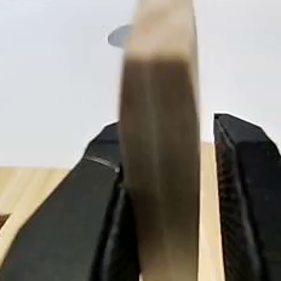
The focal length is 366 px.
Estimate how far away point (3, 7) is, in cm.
51.3
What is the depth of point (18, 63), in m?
0.37
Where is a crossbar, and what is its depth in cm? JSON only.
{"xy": [162, 97], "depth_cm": 6.3}
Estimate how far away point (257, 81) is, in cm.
28.4
